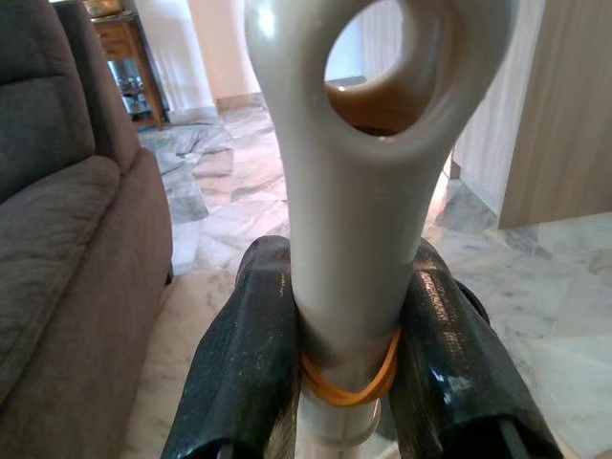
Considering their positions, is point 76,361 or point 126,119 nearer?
point 76,361

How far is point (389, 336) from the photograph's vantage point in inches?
2.67

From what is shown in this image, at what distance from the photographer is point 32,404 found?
499 millimetres

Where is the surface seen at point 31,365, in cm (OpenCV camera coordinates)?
(-36.3, 18.1, 50.3)

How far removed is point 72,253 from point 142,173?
419 millimetres

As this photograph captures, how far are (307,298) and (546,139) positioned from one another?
1377mm

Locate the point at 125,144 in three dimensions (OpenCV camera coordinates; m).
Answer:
(-0.480, -0.212, 1.007)

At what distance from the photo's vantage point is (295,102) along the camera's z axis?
0.228 ft

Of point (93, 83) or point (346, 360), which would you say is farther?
point (93, 83)

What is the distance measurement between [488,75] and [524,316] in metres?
1.155

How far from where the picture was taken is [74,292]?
0.638 m

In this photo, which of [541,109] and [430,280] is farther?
[541,109]

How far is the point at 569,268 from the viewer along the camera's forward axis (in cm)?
119.3

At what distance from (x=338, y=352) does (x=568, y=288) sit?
4.259 feet

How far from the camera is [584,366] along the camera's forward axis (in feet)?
3.001

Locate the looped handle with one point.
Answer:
(355, 191)

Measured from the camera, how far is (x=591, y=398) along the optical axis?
85.3 centimetres

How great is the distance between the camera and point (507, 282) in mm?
1171
